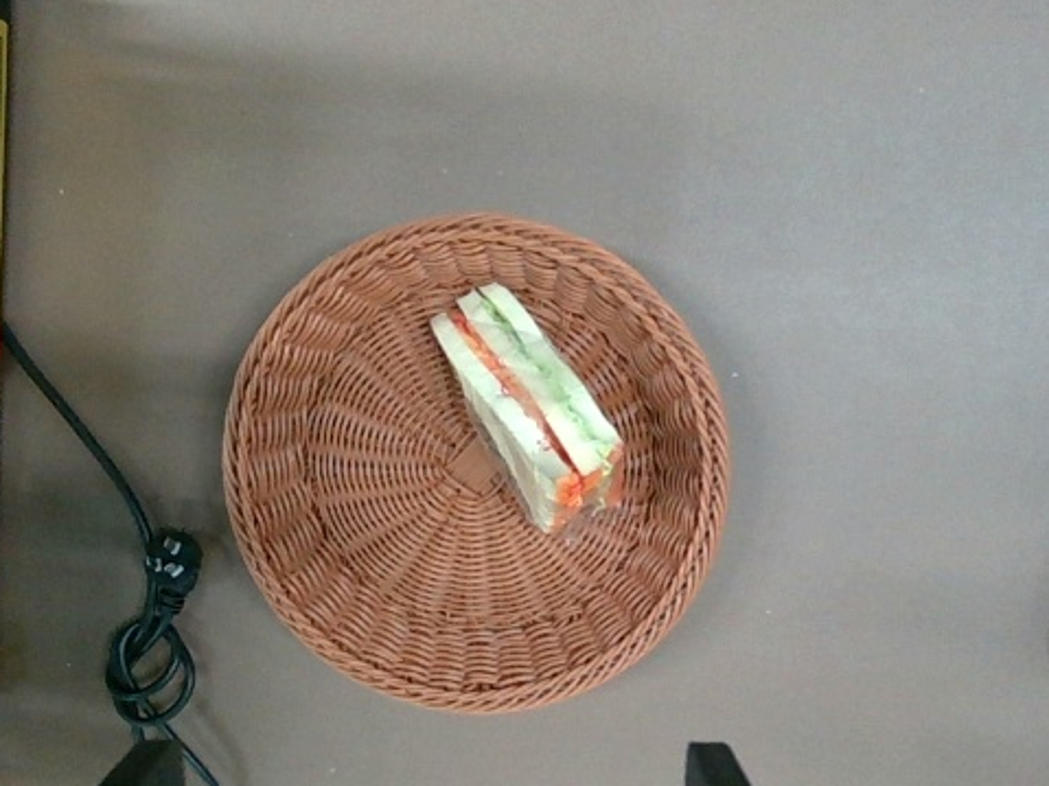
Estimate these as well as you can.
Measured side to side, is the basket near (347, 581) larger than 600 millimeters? No.
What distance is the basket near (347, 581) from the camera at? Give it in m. Approximately 0.547 meters.
